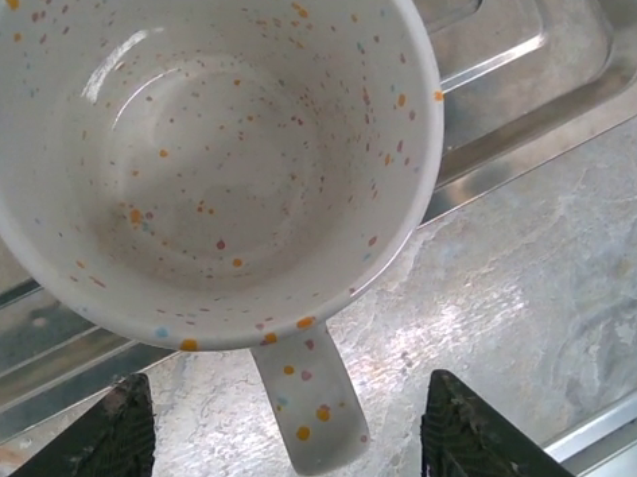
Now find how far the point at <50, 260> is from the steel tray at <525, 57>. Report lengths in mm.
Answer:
194
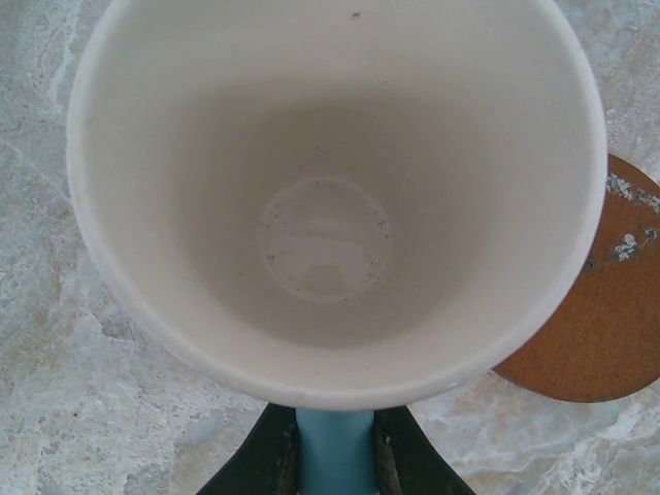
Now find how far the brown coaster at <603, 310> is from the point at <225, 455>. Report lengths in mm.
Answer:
167
